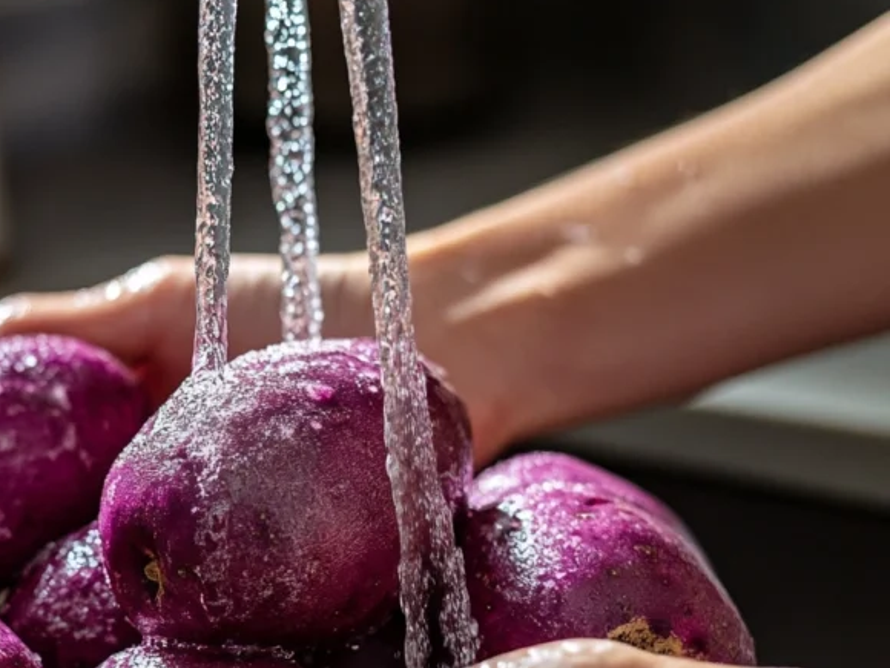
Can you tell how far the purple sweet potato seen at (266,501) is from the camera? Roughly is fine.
66cm
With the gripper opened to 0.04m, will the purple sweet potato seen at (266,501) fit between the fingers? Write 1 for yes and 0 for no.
0
